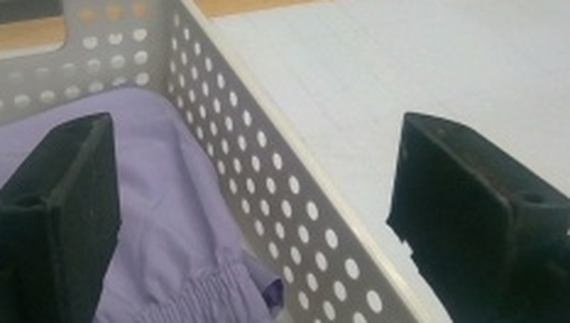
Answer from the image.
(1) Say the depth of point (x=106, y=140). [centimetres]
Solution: ~10.0 centimetres
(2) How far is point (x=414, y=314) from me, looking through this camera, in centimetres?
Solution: ~17.7 centimetres
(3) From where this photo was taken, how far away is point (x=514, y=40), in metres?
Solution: ~0.492 metres
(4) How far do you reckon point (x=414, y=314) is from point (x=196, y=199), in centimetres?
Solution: ~11.5 centimetres
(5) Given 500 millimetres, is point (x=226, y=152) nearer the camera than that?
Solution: Yep
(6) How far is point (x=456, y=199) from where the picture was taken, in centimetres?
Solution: ~9.3 centimetres
